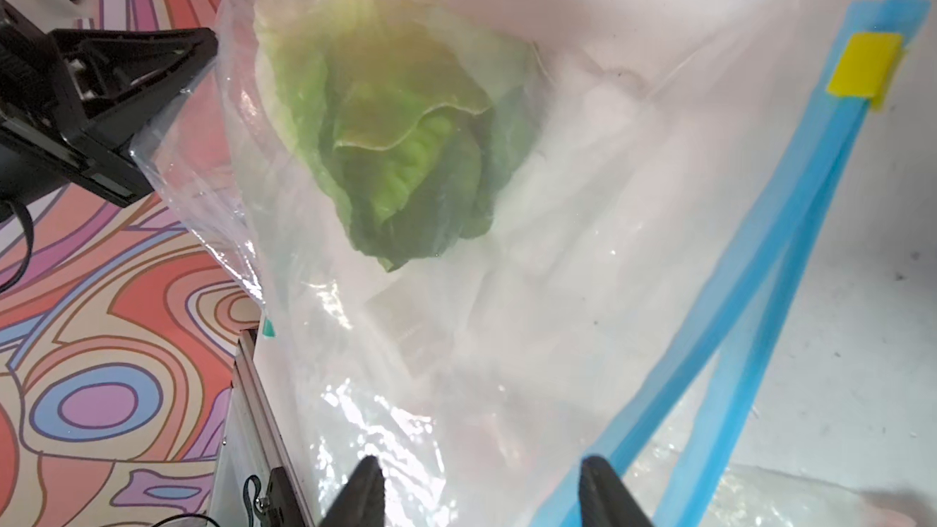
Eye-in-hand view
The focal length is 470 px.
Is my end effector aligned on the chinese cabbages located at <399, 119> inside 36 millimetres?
no

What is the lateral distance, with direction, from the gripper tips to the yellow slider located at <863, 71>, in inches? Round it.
right by 4

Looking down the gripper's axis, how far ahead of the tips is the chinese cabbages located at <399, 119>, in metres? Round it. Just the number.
0.12

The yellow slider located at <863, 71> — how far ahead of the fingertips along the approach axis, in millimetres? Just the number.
60

